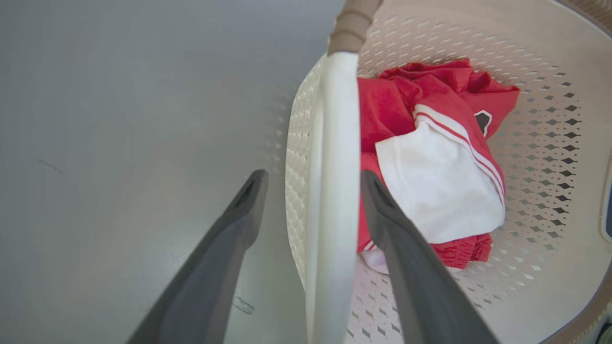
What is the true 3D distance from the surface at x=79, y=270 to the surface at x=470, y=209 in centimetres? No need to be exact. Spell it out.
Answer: Thirty-two centimetres
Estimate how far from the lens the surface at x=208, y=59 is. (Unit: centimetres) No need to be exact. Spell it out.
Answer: Twenty centimetres
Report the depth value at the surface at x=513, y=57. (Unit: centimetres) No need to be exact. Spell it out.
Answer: Nineteen centimetres
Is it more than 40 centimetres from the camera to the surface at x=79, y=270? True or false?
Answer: False
